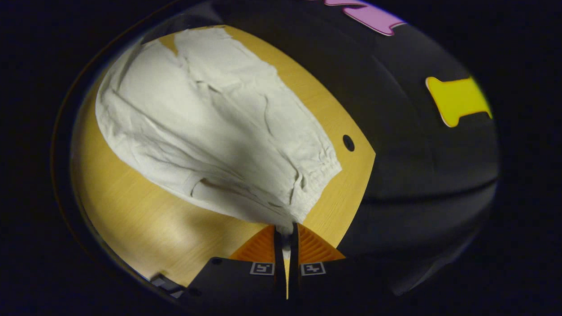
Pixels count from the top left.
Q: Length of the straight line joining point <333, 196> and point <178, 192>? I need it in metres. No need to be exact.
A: approx 0.28 m
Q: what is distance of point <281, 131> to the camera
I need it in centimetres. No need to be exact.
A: Roughly 24 cm.
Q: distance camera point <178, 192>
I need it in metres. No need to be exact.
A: It's 0.14 m away.
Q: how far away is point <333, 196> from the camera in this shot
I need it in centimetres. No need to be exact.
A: Roughly 28 cm.
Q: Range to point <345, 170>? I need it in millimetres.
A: The camera is 328 mm from point <345, 170>.
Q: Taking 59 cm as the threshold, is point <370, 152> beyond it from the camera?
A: No
